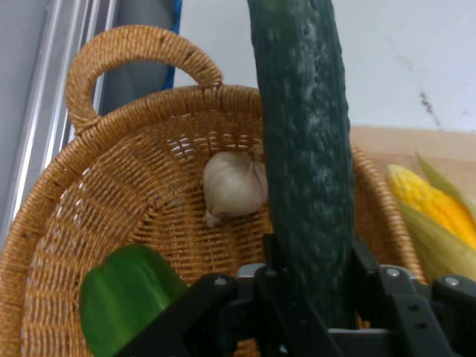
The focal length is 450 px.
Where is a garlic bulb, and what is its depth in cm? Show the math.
Location: (234, 187)
Edge pixels: (226, 151), (241, 216)
Apparent size = √((241 − 226)² + (216 − 151)²) = 67 px
Physical size ≈ 5.2 cm
Depth = focal length × physical size / apparent size = 450 × 5.2 / 67 = 34.9 cm
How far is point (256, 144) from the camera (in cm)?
35.2
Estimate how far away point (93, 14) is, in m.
0.444
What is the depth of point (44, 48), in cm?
43.3
